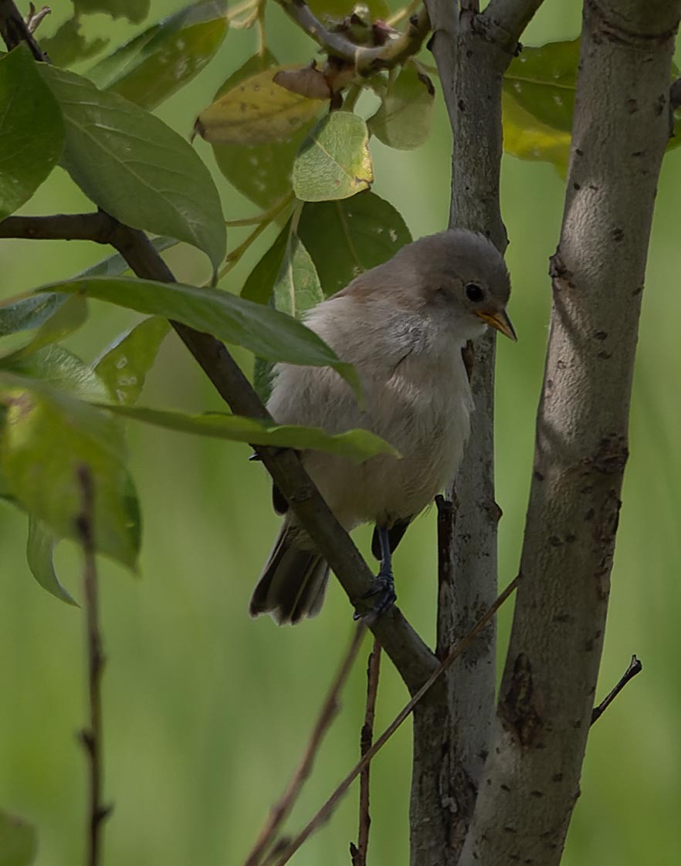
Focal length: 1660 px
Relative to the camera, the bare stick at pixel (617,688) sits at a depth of 364 millimetres.
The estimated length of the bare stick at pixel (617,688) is 18 millimetres.
